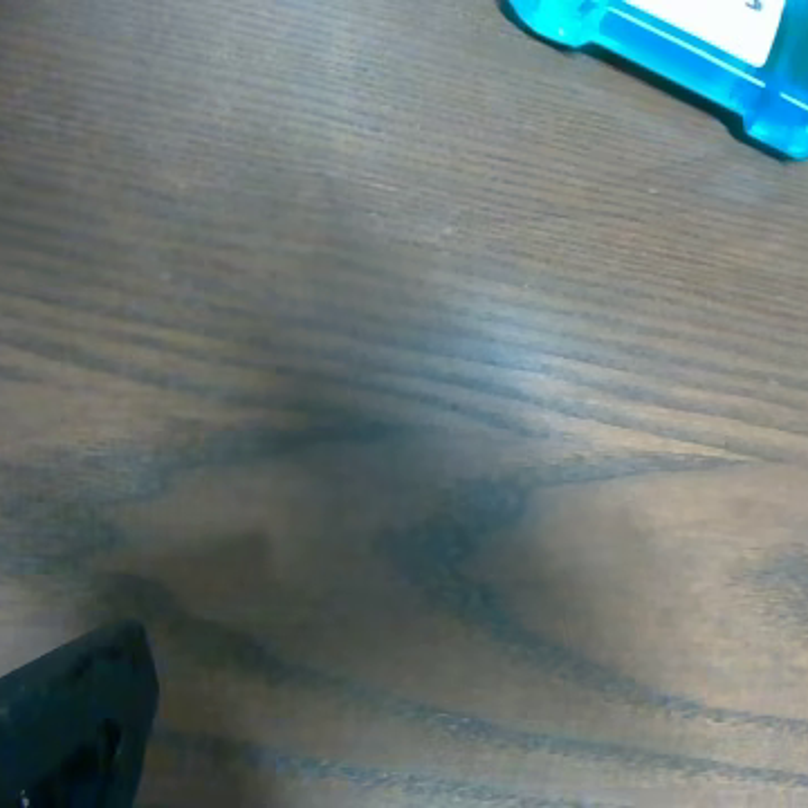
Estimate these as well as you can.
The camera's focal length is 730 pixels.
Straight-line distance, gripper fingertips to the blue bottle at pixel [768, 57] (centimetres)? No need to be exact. 24 centimetres
